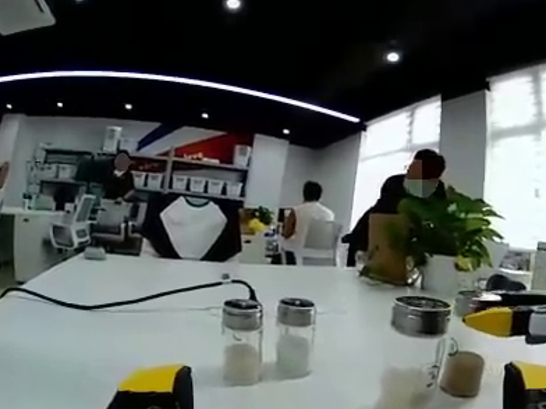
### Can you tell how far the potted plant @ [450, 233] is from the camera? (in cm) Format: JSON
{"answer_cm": 77.5}

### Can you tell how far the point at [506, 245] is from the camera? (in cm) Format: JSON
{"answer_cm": 105.8}

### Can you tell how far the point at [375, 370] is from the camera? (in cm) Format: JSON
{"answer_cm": 31.2}

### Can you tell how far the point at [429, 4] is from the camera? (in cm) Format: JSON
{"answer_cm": 178.1}

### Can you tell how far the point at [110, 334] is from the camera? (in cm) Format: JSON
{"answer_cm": 35.0}

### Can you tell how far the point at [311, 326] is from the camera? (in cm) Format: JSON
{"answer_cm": 30.5}

